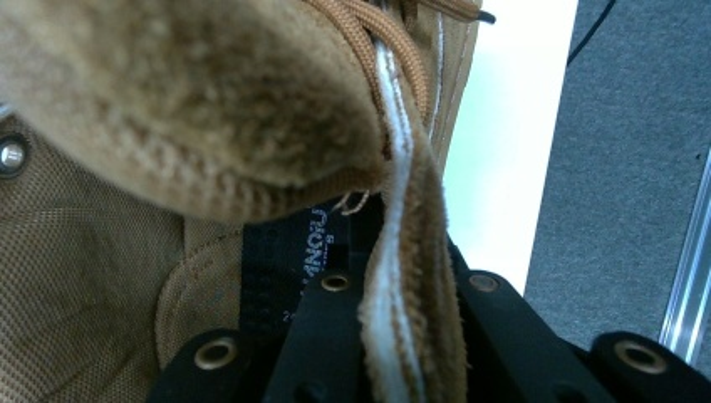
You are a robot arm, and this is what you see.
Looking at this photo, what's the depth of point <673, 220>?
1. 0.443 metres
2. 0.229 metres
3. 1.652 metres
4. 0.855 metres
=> 4
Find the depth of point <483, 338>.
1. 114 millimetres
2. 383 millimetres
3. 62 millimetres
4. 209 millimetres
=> 3
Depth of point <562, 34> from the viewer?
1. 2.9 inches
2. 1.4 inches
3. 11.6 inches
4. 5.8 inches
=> 3
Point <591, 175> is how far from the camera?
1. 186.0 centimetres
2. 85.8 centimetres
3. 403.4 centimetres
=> 2
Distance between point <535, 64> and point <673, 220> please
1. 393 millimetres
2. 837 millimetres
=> 2
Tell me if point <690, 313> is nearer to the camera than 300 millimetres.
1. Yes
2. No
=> 2
